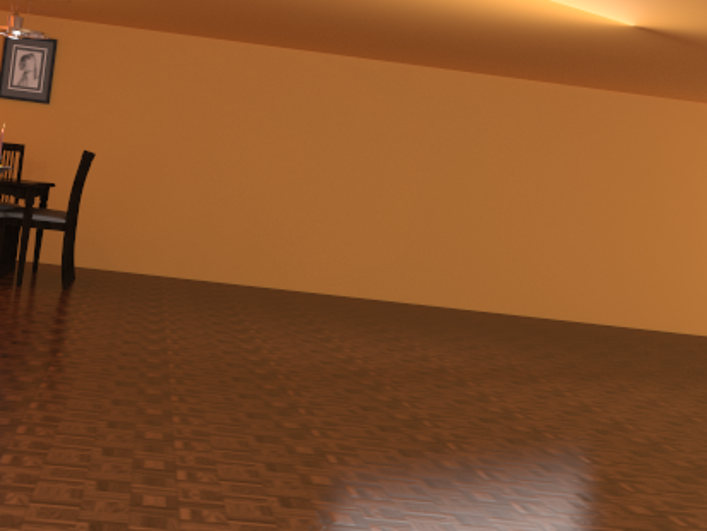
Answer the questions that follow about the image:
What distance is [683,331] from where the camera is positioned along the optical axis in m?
11.3

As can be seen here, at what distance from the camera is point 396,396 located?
572 centimetres

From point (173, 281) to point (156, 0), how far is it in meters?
2.29

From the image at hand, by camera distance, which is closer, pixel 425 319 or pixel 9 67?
pixel 425 319

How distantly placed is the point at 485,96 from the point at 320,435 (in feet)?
22.0

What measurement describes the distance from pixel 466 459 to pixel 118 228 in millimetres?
6585

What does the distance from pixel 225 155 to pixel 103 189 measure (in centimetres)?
89

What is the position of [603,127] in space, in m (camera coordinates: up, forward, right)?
(1.01, 11.12, 1.84)

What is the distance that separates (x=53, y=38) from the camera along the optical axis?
10567 millimetres

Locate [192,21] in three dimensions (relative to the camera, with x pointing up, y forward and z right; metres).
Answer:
(1.57, 9.69, -1.04)

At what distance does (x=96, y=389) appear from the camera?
4989mm

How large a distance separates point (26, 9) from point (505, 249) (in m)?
3.80

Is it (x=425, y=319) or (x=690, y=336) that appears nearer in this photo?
(x=425, y=319)

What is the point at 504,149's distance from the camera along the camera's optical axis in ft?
36.2

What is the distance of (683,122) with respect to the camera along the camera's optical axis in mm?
11202

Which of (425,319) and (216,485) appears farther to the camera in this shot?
(425,319)

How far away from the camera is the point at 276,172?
10833 millimetres

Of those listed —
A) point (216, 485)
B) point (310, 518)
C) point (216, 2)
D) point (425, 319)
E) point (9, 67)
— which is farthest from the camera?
point (9, 67)

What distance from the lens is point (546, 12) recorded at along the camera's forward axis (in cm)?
728

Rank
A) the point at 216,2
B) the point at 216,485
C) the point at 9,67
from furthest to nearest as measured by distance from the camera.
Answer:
1. the point at 9,67
2. the point at 216,2
3. the point at 216,485

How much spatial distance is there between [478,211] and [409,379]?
4.85m

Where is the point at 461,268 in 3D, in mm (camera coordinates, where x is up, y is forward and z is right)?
(-15, 11050, 783)

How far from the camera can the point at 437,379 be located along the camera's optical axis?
6.44 meters
